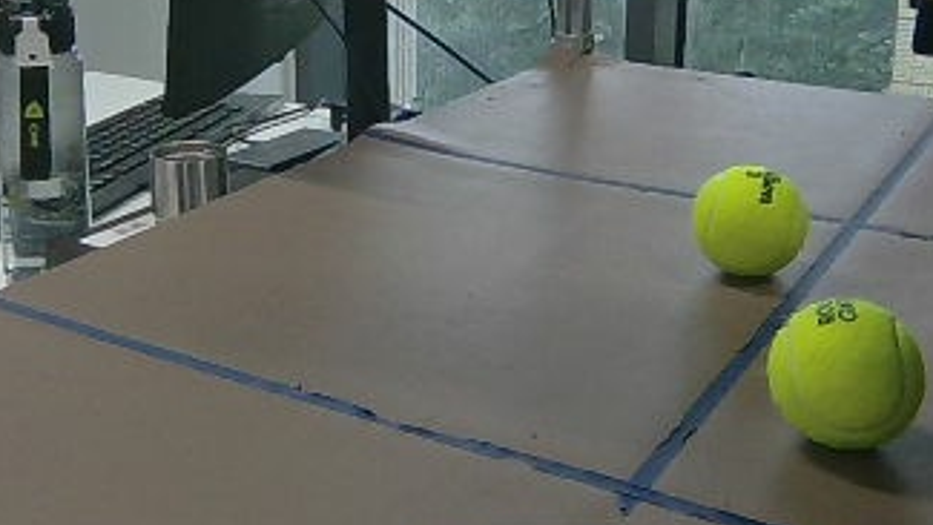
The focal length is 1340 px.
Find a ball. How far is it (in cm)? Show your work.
Position in the image: (842, 354)
Edges: (767, 374), (922, 374)
Apparent size = 922 - 767 = 155 px
Physical size ≈ 6.6 cm
Depth = focal length × physical size / apparent size = 1340 × 6.6 / 155 = 57.1 cm
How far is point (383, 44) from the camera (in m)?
1.26
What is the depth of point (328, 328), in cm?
72.7
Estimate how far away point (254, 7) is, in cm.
115.8
